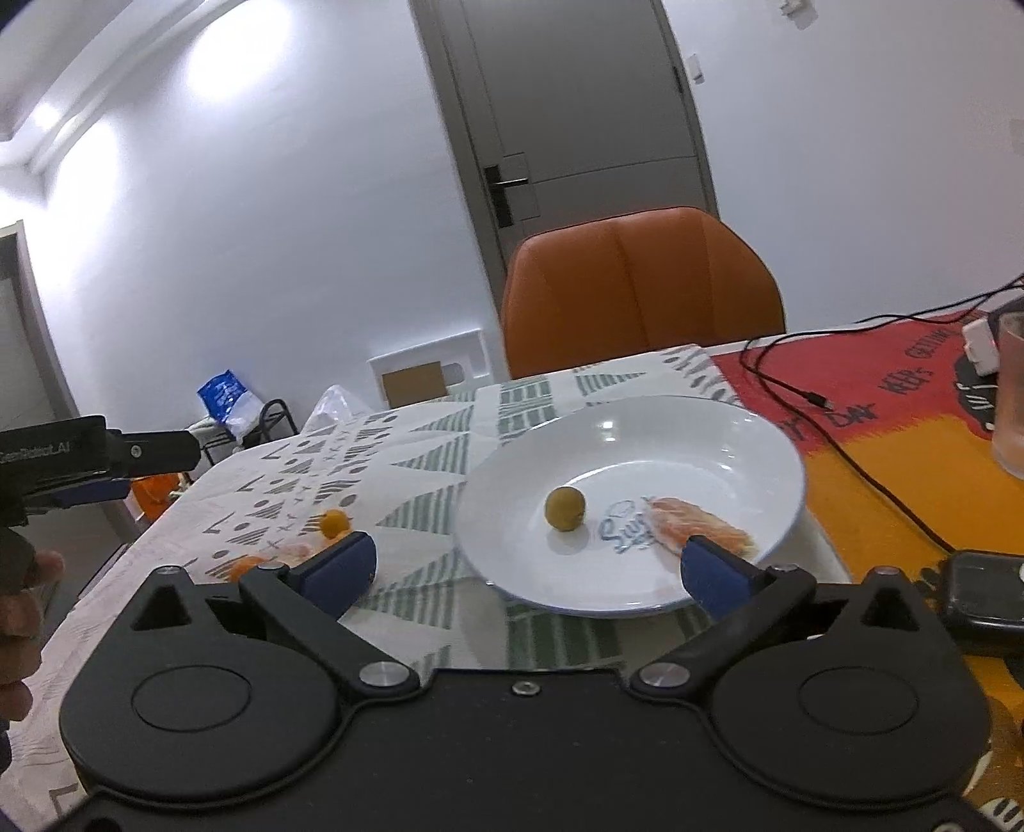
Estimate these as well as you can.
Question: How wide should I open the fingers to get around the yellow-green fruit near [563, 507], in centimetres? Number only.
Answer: 2.5

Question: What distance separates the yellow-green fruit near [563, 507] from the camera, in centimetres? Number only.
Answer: 28.7

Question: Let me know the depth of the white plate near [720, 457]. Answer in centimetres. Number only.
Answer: 29.6

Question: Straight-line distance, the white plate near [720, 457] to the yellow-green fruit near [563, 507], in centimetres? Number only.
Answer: 10.9

